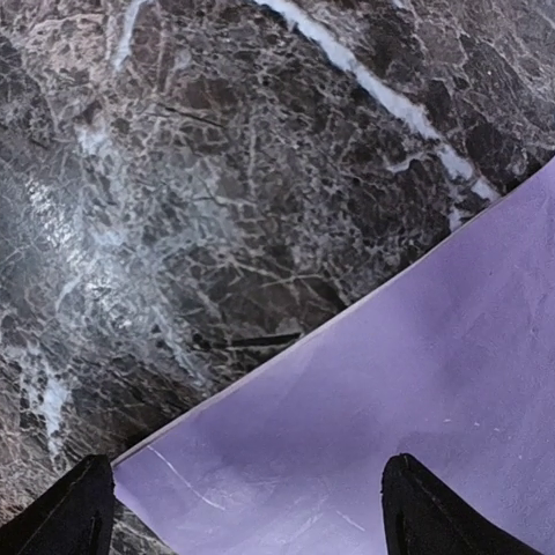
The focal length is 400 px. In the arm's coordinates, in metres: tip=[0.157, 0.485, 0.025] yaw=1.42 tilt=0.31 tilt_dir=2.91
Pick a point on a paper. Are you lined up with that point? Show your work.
Paper: pixel (482, 364)
Spot straight below the gripper: (248, 458)
Offset right in the picture ≈ 0.069 m
Offset up in the picture ≈ 0.026 m
Picture right, in the arm's axes = (cos(yaw), sin(yaw)) = (cos(1.42), sin(1.42)) = (0.150, 0.989)
Picture up, in the arm's axes = (-sin(yaw), cos(yaw)) = (-0.989, 0.150)
Move = offset right × picture right + offset up × picture up = 0.069 × (0.150, 0.989) + 0.026 × (-0.989, 0.150) = (-0.015, 0.072) m
Target = tip + move = (0.157, 0.485) + (-0.015, 0.072) = (0.142, 0.557) m
Distance to move = √((-0.015)² + 0.072²) = 0.074 m
Lined up (within 0.02 m)? 0.074 ≥ 0.02, so no
